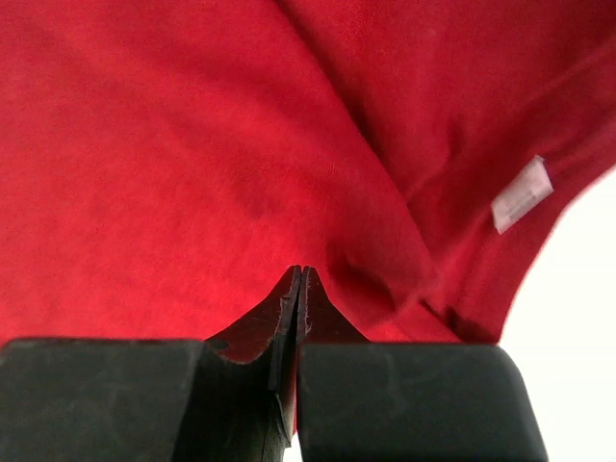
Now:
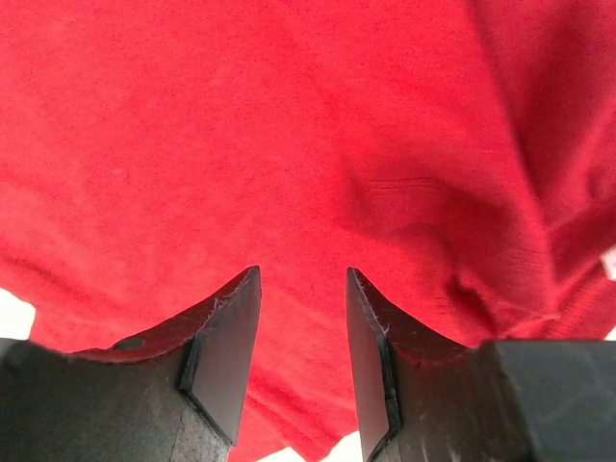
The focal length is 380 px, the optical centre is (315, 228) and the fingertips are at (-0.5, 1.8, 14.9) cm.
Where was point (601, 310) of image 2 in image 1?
[507, 261]
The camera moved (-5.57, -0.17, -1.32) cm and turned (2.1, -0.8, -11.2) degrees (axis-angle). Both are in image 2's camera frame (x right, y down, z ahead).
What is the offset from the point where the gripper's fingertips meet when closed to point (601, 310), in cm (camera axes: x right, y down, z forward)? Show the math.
Match in image 1: (507, 261)
Lens distortion: small
With the camera's turn undone = (507, 261) rotated by (-2.1, 0.8, 11.2) degrees = (503, 313)
Parallax in x = 503 - 601 = -98 px
Pixels from centre = 503 - 315 = 188 px
Depth = (focal length * move right - pixels from centre * move ahead) / parallax = (380 * (-5.57) - 188 * (-1.32)) / (-98) = (-2116.6 - (-248.16)) / (-98) = -1868.44 / (-98) = 19.1 cm
Right of the camera: about 14.6 cm
Down from the camera: about 4.2 cm
Offset = (right, down, depth) - fingertips = (14.6, 4.2, 19.1) - (-0.5, 1.8, 14.9) = (15.1, 2.4, 4.2) cm
Would closing now pinch that exact spot? no
